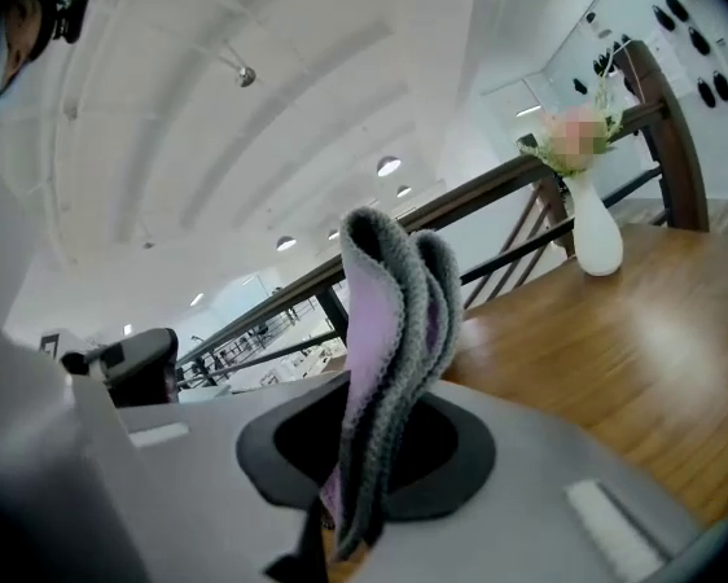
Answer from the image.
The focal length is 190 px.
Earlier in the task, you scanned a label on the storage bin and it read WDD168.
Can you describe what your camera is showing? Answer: A folded grey and purple cloth stands upright in front of the camera, with a wooden table holding a white flower vase, a dark railing and a white ceiling with hanging lamps behind it.
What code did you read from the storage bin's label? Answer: The label on the storage bin read WDD168.
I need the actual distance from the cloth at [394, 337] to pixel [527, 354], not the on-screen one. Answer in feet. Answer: 1.2 feet
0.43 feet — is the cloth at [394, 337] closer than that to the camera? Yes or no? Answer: Yes
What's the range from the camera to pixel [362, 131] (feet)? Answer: 13.1 feet
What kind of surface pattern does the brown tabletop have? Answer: The brown tabletop has a wood grain pattern.
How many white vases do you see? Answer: There is one white vase.
